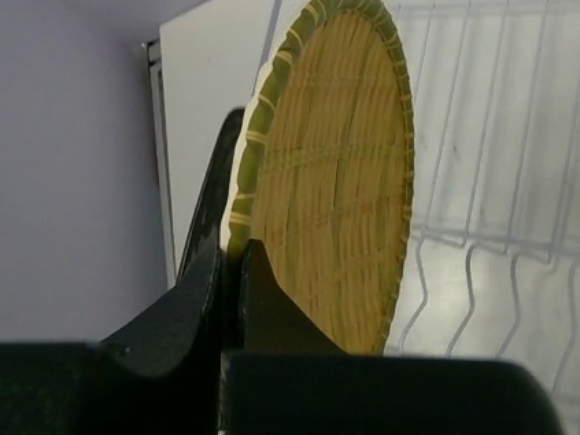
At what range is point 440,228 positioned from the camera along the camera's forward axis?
444 mm

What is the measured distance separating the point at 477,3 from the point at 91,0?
416 mm

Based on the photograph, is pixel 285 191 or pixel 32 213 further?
pixel 32 213

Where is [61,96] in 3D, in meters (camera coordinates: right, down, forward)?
(-0.243, -0.128, 0.549)

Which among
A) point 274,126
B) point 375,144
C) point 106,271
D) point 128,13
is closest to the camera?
point 274,126

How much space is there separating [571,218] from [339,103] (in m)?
0.271

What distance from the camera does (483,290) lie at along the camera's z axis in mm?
422

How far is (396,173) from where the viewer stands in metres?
0.265

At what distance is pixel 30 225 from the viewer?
0.479 metres

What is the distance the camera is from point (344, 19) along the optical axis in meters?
0.189

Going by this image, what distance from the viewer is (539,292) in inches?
15.91

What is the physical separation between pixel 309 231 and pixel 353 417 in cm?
17.6

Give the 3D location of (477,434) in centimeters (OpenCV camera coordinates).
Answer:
(1.1, 1.2, 3.2)

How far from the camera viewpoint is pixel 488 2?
45.8 cm

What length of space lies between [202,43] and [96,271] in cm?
28.2

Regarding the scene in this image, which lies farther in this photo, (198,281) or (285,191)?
(285,191)

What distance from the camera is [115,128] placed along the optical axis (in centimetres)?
61.3

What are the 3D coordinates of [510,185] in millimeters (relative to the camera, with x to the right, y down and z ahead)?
(171, -25, 425)

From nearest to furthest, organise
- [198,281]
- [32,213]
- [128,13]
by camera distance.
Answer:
1. [198,281]
2. [32,213]
3. [128,13]

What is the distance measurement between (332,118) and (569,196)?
27.4 cm

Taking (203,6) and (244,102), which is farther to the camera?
(203,6)

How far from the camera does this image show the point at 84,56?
1.957ft

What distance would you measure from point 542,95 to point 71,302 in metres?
0.446
